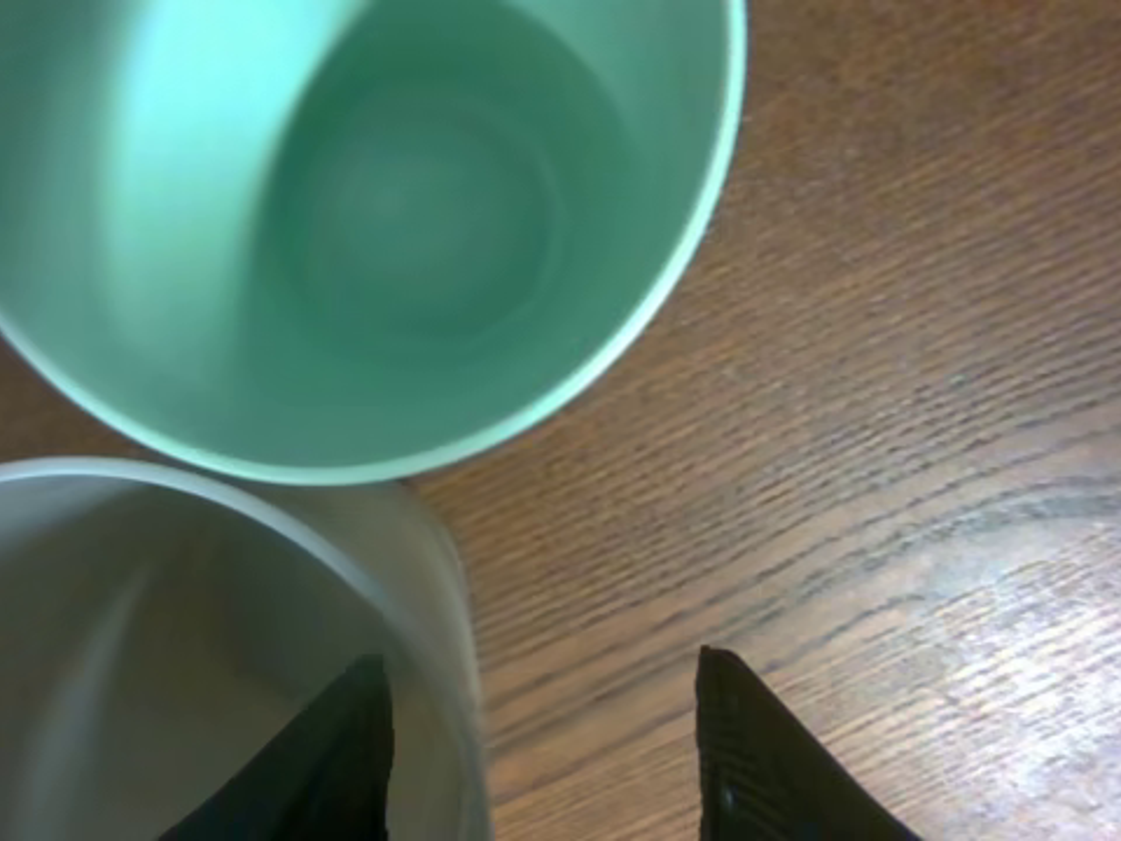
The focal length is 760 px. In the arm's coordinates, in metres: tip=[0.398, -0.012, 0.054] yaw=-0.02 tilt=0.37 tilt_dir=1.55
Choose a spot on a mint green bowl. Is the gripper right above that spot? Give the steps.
Mint green bowl: pixel (323, 218)
Where the gripper would land: (525, 568)
Error right in the picture ≈ -0.040 m
Error up in the picture ≈ 0.070 m
Picture right, in the arm's axes = (cos(yaw), sin(yaw)) = (cos(-0.02), sin(-0.02)) = (1.000, -0.020)
Picture up, in the arm's axes = (-sin(yaw), cos(yaw)) = (0.020, 1.000)
Move = error right · picture right + error up · picture up = -0.040 · (1.000, -0.020) + 0.070 · (0.020, 1.000) = (-0.039, 0.071) m
New position = tip + move = (0.398, -0.012) + (-0.039, 0.071) = (0.359, 0.059) m
Distance to move = √((-0.039)² + 0.071²) = 0.081 m
Lined up (within 0.02 m)? 0.081 ≥ 0.02, so no
